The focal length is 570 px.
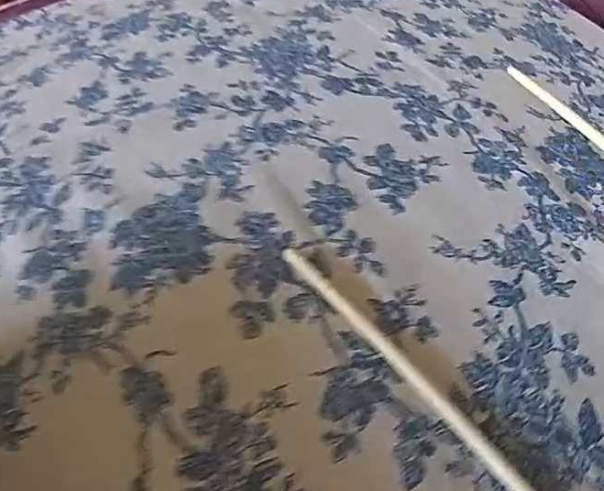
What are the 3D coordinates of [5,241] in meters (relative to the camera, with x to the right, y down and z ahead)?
(-0.152, -0.010, 0.265)

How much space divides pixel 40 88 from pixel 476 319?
35.9 centimetres

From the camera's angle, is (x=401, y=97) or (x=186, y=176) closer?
(x=186, y=176)

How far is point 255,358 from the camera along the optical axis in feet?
0.675

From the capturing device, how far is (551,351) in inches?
8.05

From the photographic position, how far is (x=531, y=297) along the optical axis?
8.86 inches

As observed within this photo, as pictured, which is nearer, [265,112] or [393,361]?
[393,361]

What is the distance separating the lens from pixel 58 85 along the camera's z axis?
15.52 inches

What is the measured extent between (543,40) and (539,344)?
0.340 m

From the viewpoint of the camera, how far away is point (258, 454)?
17.7 cm

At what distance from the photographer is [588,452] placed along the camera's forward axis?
172mm

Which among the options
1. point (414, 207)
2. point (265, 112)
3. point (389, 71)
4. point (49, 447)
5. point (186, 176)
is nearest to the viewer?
point (49, 447)

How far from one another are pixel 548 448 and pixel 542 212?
0.131m

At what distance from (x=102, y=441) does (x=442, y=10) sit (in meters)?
0.452

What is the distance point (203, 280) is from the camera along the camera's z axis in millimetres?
235

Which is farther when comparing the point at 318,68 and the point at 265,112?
the point at 318,68

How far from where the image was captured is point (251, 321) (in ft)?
0.718

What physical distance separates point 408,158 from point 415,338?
11.9 centimetres

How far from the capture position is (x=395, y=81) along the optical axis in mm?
362

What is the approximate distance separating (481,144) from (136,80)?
0.776ft

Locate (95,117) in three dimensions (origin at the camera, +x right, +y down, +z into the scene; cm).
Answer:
(-13.3, -9.0, 34.8)

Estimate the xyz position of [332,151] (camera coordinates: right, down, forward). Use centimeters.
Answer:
(1.5, -5.1, 30.1)

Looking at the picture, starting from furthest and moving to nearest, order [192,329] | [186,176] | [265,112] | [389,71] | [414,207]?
[389,71]
[265,112]
[186,176]
[414,207]
[192,329]
